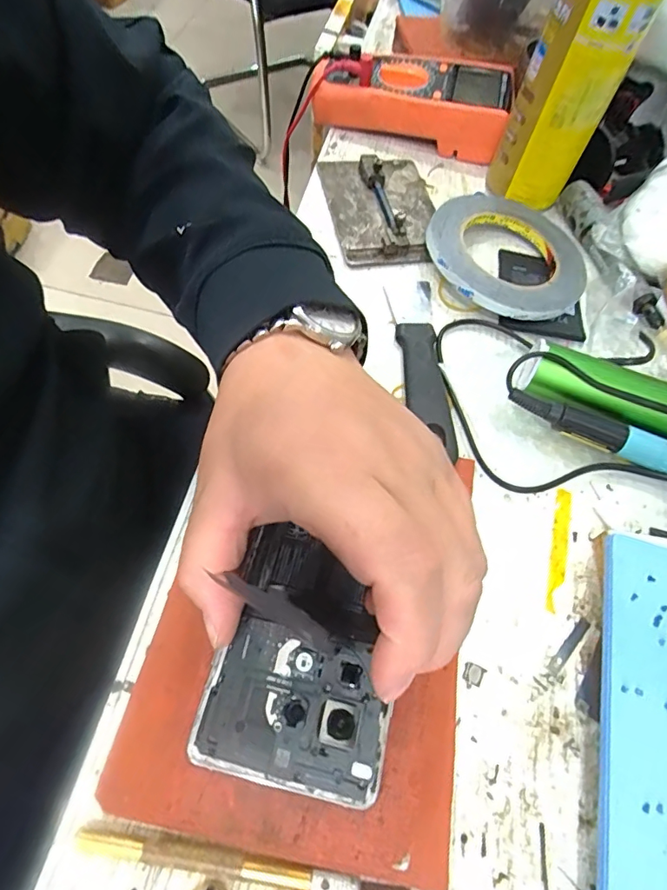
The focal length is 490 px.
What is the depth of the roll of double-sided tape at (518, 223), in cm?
37.6
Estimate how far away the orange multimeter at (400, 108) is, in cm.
44.6
